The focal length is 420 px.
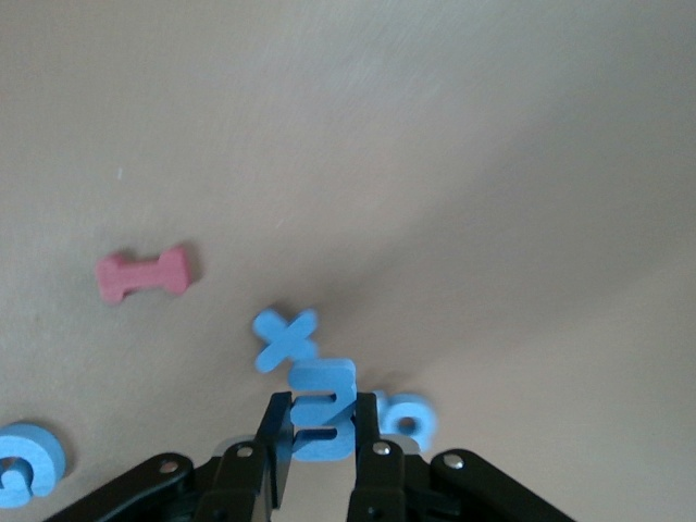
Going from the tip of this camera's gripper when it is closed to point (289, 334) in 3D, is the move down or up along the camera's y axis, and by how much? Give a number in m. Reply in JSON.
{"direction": "up", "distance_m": 0.031}

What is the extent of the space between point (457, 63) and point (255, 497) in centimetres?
16.1

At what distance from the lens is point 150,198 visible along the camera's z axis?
0.158 meters

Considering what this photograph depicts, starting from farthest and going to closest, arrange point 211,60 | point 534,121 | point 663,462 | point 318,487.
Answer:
point 663,462 → point 318,487 → point 534,121 → point 211,60

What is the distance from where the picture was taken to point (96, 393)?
17.0 cm

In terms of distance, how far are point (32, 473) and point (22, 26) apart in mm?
168

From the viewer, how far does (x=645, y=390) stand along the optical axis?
20.6 cm

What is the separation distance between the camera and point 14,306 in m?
0.159

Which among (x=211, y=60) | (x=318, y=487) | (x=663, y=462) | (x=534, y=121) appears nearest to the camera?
(x=211, y=60)

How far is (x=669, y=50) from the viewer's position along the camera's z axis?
0.571 ft

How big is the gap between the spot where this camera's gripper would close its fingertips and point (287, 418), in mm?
23

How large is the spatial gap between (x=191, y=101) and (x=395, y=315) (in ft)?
0.381

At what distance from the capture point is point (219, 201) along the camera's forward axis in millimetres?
162

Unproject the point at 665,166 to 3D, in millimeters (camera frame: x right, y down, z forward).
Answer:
(139, -42, 184)

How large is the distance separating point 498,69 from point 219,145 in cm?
11.3

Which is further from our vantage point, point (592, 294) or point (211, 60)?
point (592, 294)

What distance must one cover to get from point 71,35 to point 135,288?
91 millimetres

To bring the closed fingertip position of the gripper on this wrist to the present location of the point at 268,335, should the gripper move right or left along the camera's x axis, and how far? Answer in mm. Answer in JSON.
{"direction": "left", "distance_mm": 22}

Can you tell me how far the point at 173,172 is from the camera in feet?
0.517

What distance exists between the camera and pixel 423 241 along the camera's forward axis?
17.6cm

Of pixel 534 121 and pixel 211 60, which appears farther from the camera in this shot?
pixel 534 121

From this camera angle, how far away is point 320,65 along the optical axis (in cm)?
15.7

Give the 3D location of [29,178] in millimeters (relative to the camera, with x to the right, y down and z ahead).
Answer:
(-117, -31, 151)

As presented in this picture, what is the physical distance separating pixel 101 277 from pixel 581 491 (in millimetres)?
245

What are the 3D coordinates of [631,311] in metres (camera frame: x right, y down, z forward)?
(0.132, 0.023, 0.196)

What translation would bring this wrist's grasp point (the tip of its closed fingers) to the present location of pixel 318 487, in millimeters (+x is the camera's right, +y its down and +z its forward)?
(-4, 44, 29)

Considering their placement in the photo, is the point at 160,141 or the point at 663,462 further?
the point at 663,462
